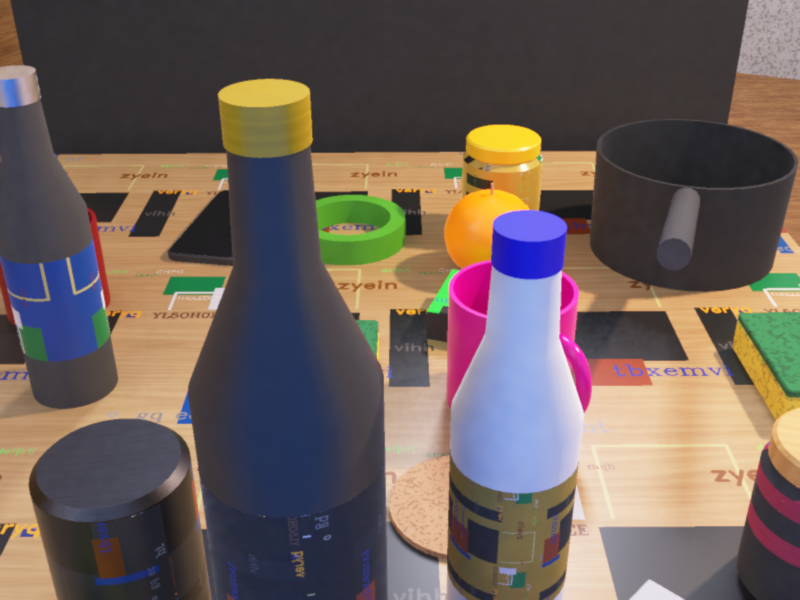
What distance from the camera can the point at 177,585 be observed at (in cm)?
45.7

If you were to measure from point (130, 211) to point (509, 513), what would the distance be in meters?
0.65

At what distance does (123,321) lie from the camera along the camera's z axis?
2.530 ft

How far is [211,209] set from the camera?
941mm

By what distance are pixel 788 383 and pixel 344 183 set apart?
1.737 feet

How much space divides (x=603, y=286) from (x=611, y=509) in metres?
0.28

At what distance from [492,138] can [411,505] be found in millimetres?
397

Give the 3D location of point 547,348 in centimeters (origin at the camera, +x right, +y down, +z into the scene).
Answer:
(6.2, 2.0, 40.1)

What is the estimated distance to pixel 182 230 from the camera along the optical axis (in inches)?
36.17

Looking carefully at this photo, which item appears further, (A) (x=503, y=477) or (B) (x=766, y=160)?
(B) (x=766, y=160)

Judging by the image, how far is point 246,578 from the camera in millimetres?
377

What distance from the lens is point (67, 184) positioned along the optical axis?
2.014 ft

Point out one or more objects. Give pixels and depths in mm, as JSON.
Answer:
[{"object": "pot", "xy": [724, 214], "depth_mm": 771}]

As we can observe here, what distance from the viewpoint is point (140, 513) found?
42.4cm

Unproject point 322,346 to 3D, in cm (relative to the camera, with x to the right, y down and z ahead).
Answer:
(-2.8, 1.7, 34.0)

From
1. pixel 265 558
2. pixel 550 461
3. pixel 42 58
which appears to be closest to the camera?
pixel 265 558

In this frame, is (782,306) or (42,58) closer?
(782,306)

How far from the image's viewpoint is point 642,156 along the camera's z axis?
91.6cm
